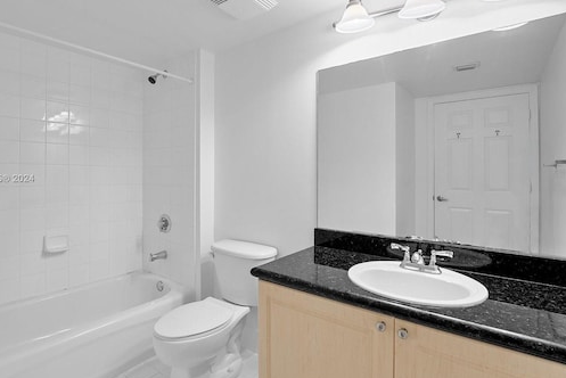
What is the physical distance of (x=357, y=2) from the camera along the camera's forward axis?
1.53 m

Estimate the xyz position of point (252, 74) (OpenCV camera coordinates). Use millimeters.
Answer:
(-223, -800, 2164)

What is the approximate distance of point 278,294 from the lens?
1.39 meters

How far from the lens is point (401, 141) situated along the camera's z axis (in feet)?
5.39

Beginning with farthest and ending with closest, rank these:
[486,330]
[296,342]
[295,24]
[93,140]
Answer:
[93,140] → [295,24] → [296,342] → [486,330]

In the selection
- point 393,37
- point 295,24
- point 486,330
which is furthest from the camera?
point 295,24

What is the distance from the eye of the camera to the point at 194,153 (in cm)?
233

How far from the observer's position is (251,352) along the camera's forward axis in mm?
2248

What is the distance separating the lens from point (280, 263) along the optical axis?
1.52 metres

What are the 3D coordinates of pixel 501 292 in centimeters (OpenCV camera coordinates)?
(79, 38, 126)

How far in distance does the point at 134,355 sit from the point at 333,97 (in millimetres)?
2028

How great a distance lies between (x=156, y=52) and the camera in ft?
7.72

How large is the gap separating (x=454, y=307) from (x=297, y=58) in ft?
5.09

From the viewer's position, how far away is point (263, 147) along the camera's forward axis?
6.98ft

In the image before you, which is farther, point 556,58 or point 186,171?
point 186,171

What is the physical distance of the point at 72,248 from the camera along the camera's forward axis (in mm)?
2274

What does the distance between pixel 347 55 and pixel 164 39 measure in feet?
4.17

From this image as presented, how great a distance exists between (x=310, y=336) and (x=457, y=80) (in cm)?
131

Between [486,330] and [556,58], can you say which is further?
[556,58]

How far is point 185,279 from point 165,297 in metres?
0.24

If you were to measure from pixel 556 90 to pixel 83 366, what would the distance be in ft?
8.59

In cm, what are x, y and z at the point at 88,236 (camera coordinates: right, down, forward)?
(-154, 37, 236)

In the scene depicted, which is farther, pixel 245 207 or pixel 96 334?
pixel 245 207
